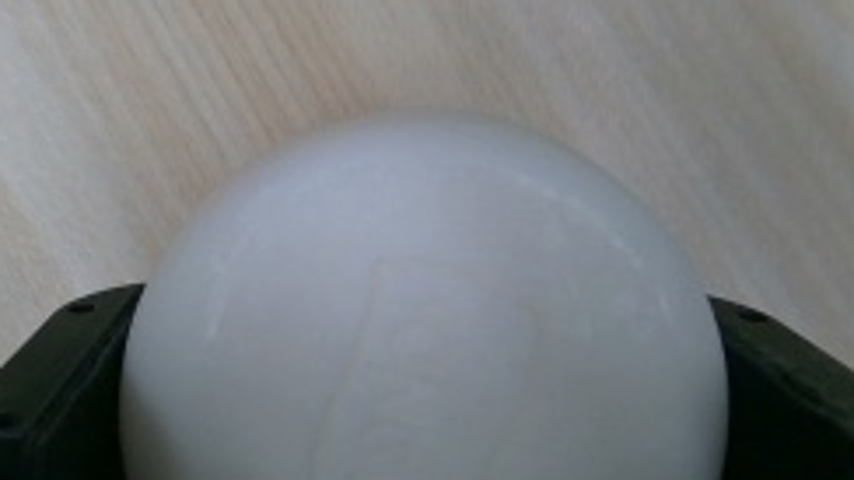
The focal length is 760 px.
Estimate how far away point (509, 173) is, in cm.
7.1
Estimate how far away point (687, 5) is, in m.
0.117
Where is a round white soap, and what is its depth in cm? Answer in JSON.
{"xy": [425, 369], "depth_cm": 6.9}
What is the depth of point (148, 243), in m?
0.120
